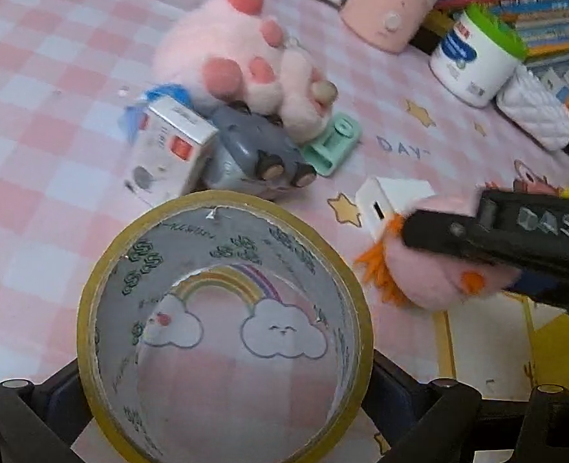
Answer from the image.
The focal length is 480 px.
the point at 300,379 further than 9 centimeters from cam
yes
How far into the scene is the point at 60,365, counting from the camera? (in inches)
6.6
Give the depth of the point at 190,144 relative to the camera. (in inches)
7.8
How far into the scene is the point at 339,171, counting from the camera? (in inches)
12.9
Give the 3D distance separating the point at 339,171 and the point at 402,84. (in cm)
20.6
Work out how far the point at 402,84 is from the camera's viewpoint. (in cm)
47.7
